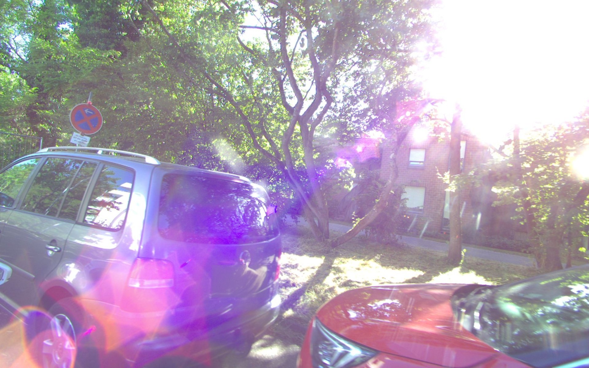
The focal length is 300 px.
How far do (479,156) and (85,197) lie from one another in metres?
18.9

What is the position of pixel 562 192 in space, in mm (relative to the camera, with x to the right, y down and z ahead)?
(7015, 3, 7973)

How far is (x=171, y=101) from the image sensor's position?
8602 millimetres

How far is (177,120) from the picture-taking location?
836 cm

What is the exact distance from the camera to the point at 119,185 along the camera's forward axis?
6.85 feet

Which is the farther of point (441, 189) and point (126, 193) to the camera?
point (441, 189)

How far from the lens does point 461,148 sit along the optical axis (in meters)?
8.68

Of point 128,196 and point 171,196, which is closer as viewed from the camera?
point 171,196

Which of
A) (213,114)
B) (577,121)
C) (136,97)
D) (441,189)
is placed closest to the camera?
(577,121)

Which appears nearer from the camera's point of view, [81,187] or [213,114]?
[81,187]

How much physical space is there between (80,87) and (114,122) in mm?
880

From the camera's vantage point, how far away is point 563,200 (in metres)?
7.18

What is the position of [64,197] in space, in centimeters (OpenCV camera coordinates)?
(-174, 4, 227)

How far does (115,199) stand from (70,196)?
46cm

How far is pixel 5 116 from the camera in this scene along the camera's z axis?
1150 cm

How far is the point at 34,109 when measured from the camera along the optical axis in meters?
12.3

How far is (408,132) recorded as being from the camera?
6.01 meters

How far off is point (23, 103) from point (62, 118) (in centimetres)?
580

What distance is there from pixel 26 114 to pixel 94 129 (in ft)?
28.2

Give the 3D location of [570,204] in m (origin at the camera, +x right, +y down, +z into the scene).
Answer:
(6.95, 0.30, 7.67)

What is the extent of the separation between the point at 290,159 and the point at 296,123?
0.93 metres

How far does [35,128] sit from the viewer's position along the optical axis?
1237cm

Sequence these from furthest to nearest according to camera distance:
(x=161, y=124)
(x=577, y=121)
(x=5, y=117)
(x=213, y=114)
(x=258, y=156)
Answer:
(x=5, y=117)
(x=258, y=156)
(x=213, y=114)
(x=161, y=124)
(x=577, y=121)
